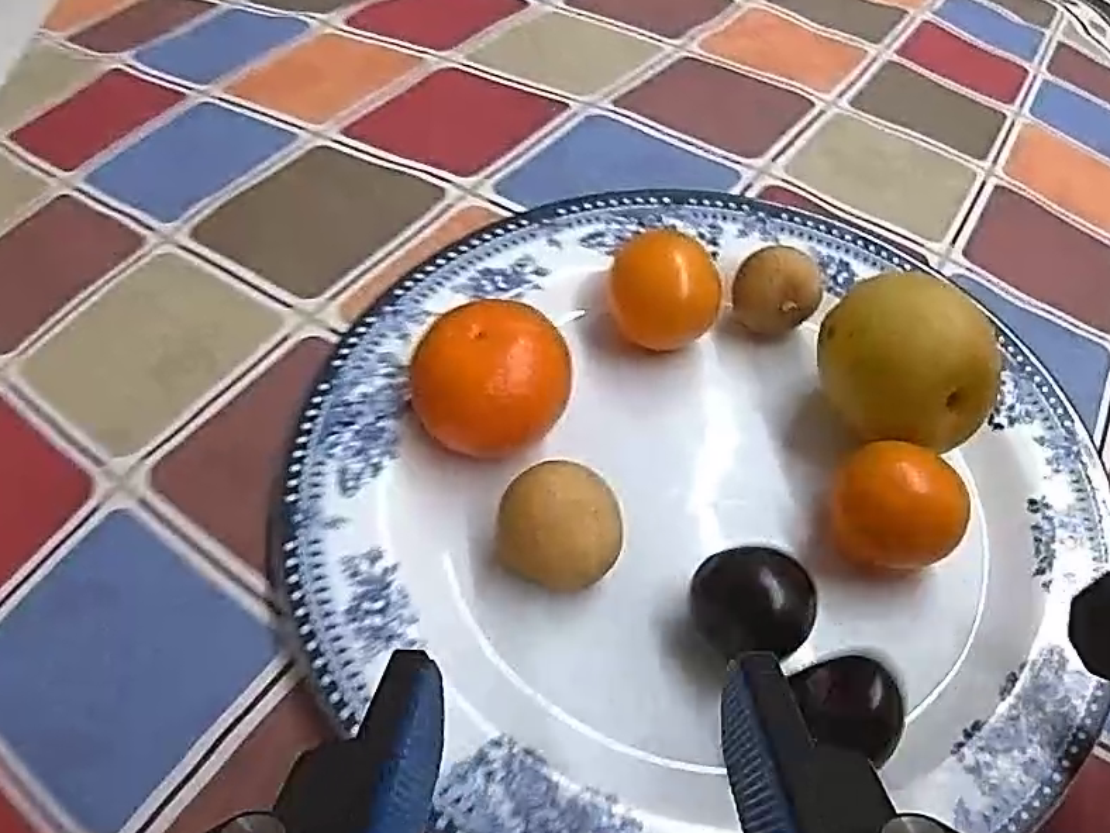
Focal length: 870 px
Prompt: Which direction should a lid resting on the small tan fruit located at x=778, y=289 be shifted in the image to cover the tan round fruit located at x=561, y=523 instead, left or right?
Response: left

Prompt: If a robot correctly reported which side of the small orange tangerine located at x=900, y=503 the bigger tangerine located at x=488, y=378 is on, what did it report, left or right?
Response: left

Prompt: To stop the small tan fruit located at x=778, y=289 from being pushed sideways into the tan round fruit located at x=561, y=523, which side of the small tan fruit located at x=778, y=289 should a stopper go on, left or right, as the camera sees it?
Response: left

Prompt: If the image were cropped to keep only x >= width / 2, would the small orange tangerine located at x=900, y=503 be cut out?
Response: no

